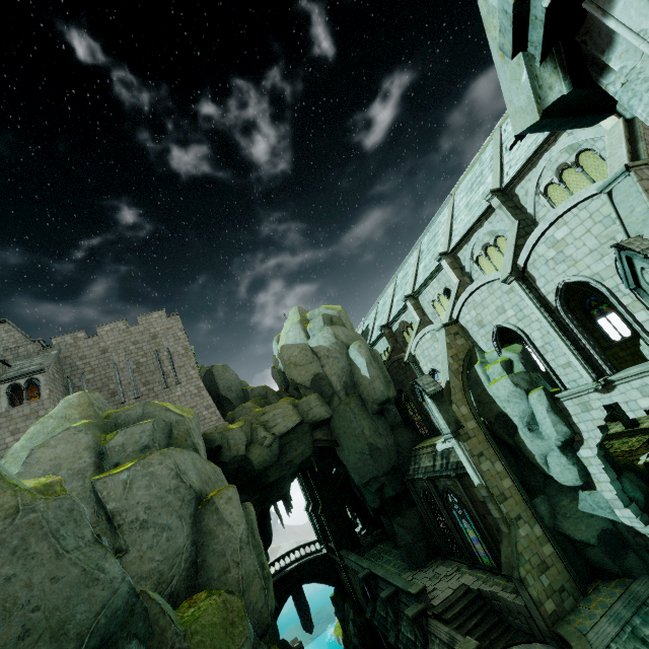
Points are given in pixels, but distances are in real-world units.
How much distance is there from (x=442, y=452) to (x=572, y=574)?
8130mm

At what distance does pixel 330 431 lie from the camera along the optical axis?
27203 millimetres

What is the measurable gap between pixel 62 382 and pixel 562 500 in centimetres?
3403

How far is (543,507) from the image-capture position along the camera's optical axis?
16781 mm

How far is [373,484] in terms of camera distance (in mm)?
25734

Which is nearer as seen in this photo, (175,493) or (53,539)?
(53,539)

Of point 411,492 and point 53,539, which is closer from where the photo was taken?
point 53,539

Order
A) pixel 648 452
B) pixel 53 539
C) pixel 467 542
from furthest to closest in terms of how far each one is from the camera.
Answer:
pixel 648 452
pixel 467 542
pixel 53 539

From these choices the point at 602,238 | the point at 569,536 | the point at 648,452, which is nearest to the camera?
the point at 602,238

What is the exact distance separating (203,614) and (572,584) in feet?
56.1

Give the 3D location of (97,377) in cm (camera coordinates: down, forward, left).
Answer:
(428, 2609, 1822)

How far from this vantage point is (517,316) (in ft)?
57.7

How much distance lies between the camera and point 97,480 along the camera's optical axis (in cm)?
1275

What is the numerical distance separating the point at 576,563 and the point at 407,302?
20.0 metres

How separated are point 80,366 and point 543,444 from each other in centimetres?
3263

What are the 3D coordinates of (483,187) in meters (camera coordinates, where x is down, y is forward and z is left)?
(-9.68, 22.86, -11.18)

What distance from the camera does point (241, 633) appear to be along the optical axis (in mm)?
9602

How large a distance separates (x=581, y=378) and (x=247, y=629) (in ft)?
56.0

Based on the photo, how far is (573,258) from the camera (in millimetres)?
14367

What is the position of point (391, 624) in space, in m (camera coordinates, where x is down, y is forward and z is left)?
(20.62, 22.33, -4.64)

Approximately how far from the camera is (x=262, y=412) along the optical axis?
26.4 meters

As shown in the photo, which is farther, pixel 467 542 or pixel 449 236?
pixel 449 236

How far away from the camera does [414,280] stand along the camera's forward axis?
100ft
